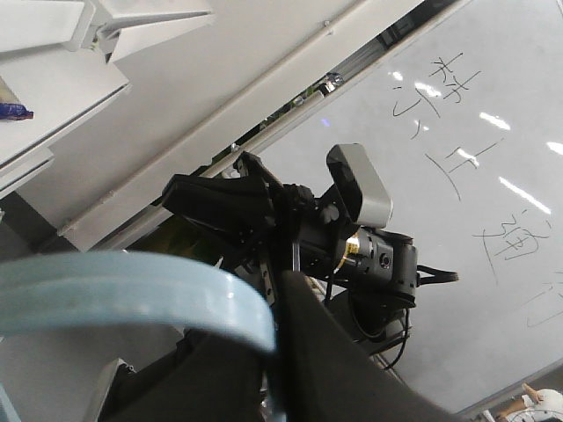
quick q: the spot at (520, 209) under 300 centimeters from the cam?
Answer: Yep.
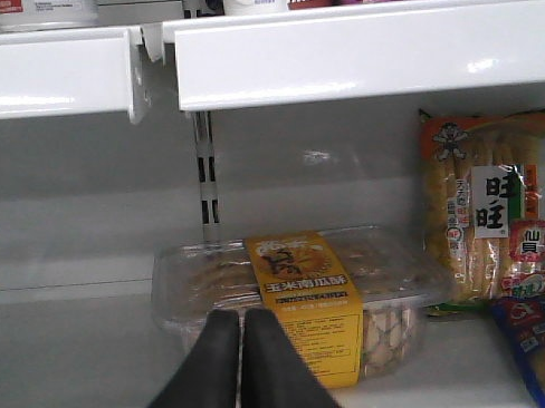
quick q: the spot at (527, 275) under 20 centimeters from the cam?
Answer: Nope.
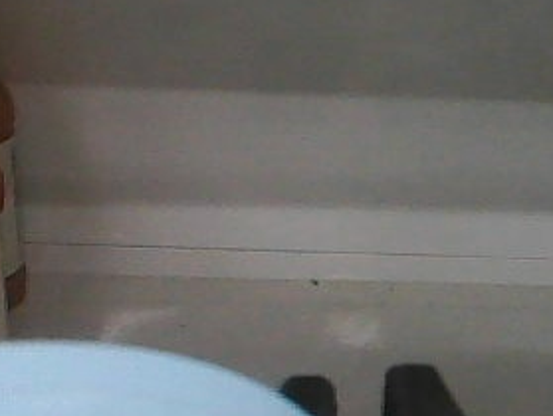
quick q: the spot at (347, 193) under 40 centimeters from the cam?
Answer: Nope.
